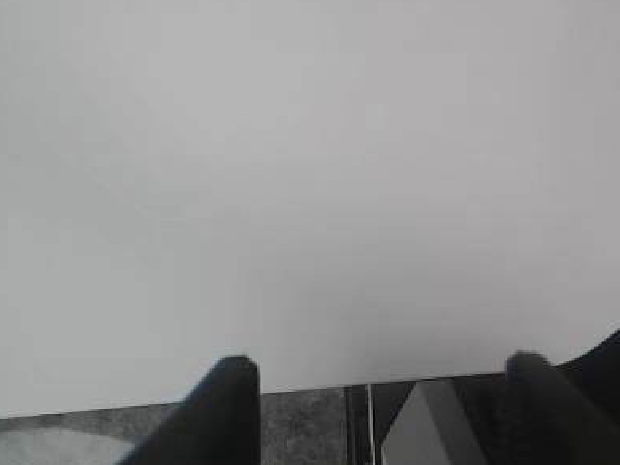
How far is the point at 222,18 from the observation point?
1.002 ft

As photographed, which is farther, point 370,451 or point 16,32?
point 370,451

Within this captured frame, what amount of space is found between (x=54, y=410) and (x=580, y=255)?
8.67 inches

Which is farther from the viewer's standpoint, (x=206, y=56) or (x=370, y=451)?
(x=370, y=451)

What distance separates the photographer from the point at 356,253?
314 mm

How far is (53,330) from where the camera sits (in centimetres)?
31.9

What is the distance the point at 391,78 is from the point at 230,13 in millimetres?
67

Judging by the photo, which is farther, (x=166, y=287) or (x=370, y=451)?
(x=370, y=451)

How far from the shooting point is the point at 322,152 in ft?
1.02

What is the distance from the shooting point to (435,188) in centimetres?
31.1

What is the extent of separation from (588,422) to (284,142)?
229 mm

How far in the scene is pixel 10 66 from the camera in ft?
1.01

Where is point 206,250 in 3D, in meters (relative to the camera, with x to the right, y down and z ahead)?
(-0.041, 0.007, 0.315)

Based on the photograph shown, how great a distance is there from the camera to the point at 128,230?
315mm

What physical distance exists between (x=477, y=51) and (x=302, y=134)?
7.7 cm

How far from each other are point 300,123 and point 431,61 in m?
0.06

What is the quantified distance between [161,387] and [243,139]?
0.343 ft

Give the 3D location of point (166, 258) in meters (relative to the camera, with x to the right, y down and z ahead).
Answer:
(-0.056, 0.010, 0.316)

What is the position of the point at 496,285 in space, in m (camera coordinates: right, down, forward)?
(0.076, 0.022, 0.315)

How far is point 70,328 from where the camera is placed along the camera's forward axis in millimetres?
319

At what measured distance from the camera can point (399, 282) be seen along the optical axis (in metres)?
0.32
